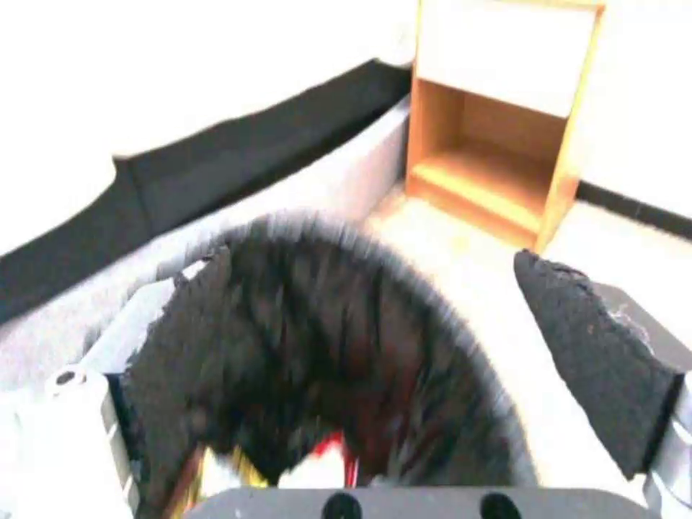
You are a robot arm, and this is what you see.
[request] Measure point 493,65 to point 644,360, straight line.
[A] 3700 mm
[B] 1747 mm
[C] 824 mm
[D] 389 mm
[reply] C
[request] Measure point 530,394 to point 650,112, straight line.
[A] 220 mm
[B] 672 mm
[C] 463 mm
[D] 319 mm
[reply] B
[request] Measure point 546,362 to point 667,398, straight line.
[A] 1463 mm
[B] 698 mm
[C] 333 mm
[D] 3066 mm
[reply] B
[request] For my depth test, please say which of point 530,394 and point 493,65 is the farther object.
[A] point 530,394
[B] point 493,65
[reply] B
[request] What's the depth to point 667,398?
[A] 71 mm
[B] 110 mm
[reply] A
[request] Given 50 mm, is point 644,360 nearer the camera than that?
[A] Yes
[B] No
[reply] B
